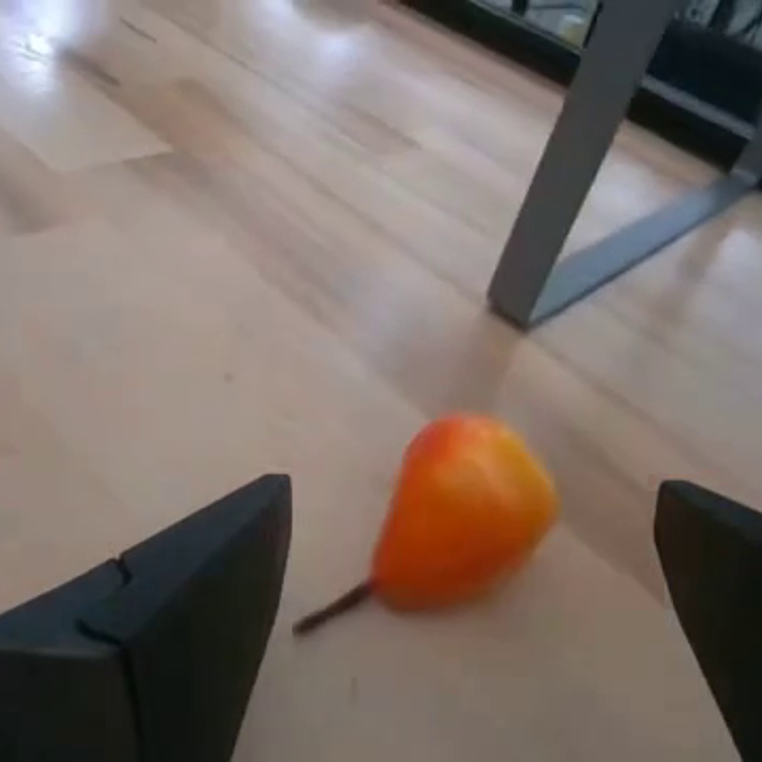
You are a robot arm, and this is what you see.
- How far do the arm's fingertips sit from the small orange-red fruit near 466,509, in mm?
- 8 millimetres
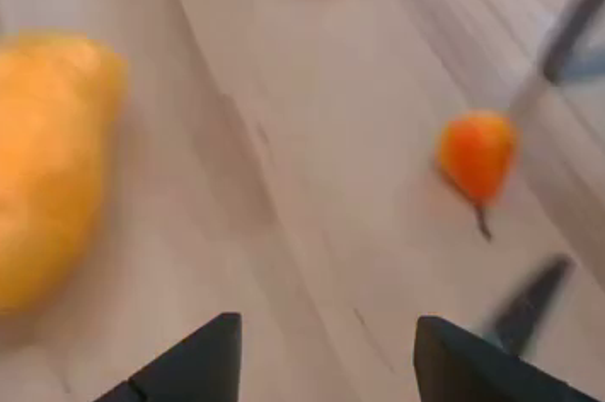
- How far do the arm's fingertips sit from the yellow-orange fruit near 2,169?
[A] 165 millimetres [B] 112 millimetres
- B
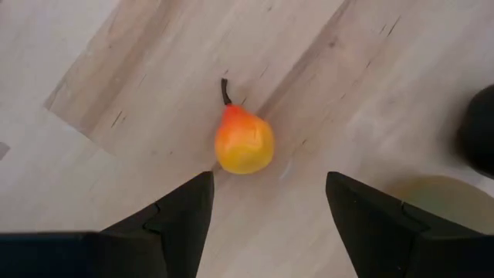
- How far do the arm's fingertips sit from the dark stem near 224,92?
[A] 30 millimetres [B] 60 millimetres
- B
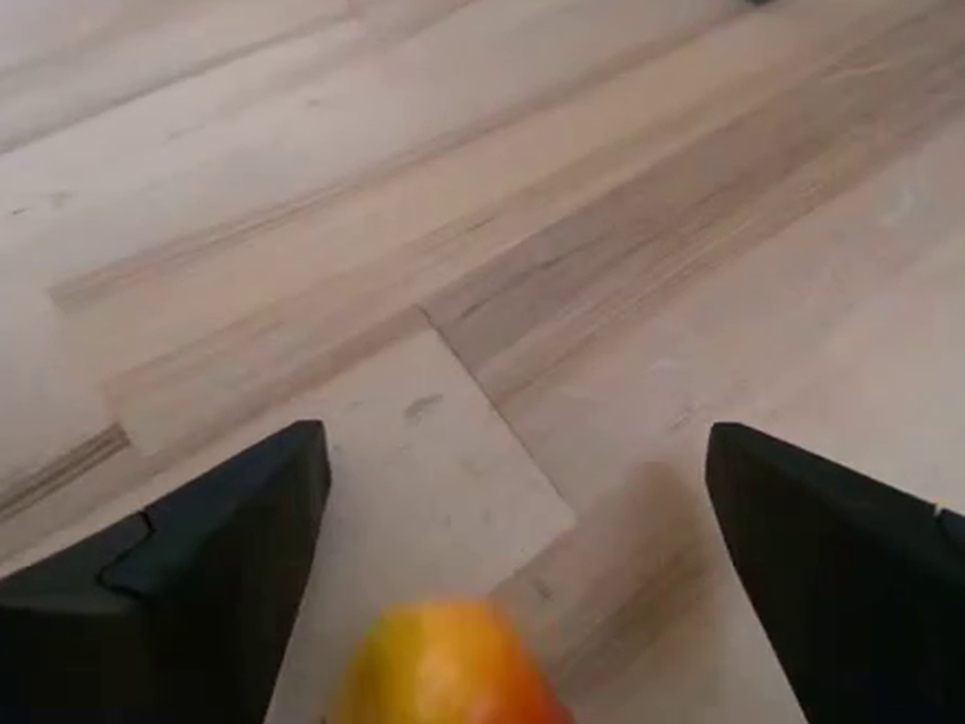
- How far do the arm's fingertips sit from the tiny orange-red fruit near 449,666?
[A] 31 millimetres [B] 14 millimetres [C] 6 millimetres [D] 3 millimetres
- A
